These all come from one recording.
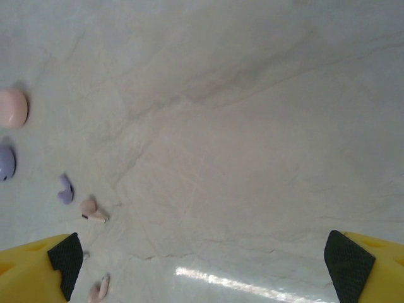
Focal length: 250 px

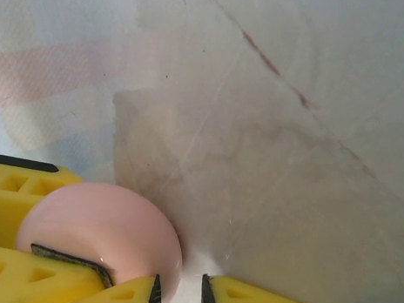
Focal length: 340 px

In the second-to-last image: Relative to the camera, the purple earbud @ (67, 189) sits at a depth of 25.8 centimetres.
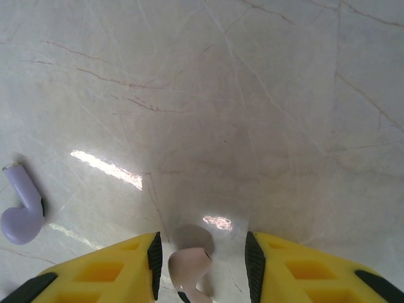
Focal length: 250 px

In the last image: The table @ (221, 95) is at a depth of 7.7 centimetres.
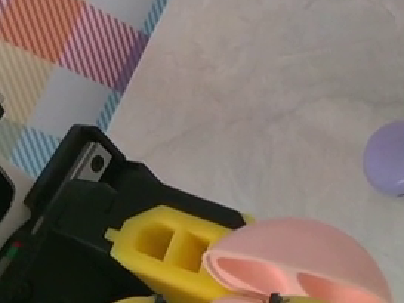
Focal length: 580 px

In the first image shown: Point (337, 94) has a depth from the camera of 14.2 centimetres.
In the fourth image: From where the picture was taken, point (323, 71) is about 47.1 centimetres away.
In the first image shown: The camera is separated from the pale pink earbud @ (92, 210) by 24.0 centimetres.
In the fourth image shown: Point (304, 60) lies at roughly 49.3 centimetres from the camera.
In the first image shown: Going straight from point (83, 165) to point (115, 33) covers 13.2 centimetres.
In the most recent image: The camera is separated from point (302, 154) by 46.0 centimetres.
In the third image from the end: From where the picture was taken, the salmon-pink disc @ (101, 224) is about 8.6 centimetres away.
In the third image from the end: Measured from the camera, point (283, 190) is 6.7 centimetres away.
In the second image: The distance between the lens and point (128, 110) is 9.9 centimetres.
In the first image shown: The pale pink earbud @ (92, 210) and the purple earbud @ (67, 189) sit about 4.2 centimetres from each other.
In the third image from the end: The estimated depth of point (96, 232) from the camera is 8.5 centimetres.
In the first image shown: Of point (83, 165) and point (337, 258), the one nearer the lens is point (337, 258).
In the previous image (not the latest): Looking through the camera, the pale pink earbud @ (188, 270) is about 8.9 centimetres away.
